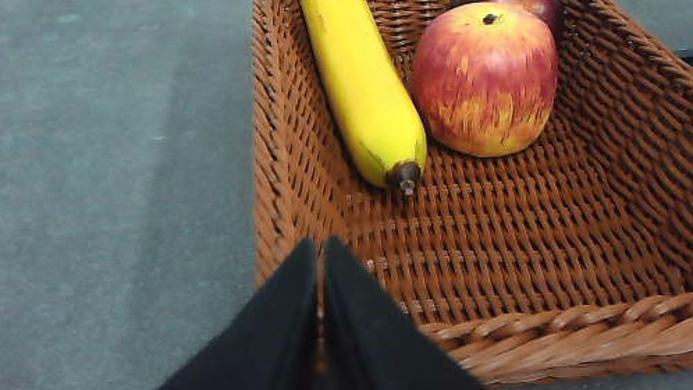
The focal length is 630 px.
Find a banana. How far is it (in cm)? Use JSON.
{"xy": [376, 116], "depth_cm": 28.7}
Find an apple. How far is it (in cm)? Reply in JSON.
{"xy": [484, 64], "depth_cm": 28.9}
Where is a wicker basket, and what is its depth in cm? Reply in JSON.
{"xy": [593, 252], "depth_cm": 26.6}
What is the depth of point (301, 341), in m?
0.095
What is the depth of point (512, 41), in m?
0.291
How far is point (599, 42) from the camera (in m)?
0.329
